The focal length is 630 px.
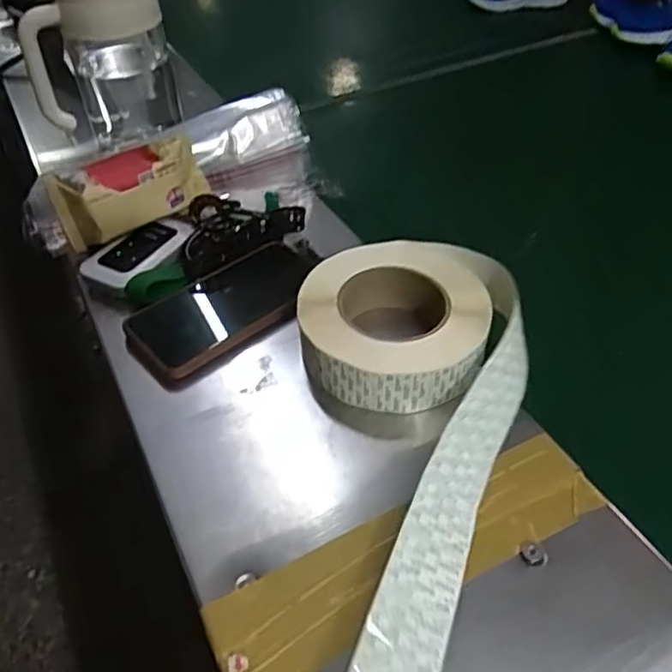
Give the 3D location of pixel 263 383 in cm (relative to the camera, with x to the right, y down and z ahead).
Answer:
(-5.3, 3.5, 46.1)

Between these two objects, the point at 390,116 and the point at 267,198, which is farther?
the point at 390,116

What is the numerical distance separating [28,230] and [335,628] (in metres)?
0.45

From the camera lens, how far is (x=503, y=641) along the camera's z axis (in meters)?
0.33

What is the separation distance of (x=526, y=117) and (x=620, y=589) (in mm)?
736

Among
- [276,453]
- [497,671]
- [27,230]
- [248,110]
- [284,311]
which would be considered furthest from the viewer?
[248,110]

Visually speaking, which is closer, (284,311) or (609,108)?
(284,311)

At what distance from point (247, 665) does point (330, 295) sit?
25.9 centimetres

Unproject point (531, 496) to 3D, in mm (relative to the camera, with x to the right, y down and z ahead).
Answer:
(120, 99, 390)

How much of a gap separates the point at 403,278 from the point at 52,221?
1.066ft

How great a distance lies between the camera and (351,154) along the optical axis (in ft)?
2.90

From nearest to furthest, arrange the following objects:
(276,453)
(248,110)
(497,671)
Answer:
(497,671)
(276,453)
(248,110)

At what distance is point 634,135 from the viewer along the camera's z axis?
91.1 cm

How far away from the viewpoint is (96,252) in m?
0.55

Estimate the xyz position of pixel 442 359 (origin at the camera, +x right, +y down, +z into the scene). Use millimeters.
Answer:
(70, 15, 416)

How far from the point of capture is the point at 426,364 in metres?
0.41

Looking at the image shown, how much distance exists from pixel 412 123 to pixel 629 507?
1.914ft

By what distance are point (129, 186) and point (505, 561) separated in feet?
1.38

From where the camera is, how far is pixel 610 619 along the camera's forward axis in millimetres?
339

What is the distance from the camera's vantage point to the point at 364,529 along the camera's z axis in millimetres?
376

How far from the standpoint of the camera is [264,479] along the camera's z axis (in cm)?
40.0

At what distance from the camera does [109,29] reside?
63.3 cm

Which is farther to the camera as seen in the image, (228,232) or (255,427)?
(228,232)
